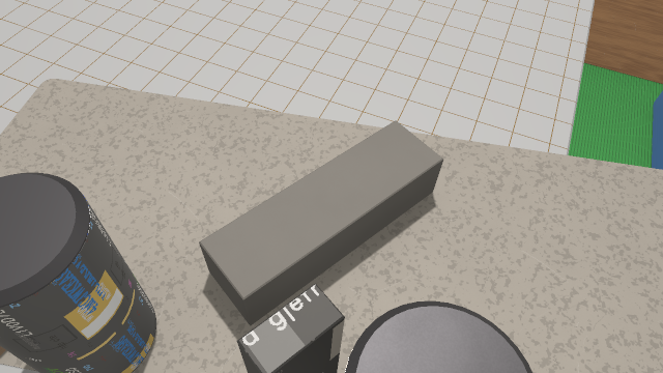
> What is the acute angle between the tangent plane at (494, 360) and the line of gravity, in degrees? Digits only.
90
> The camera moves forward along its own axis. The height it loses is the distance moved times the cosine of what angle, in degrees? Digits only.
37
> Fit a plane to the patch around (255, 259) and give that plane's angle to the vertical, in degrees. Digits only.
90
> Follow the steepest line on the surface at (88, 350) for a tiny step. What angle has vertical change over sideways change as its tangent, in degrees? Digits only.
90
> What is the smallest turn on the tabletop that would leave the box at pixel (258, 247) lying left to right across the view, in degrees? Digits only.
40
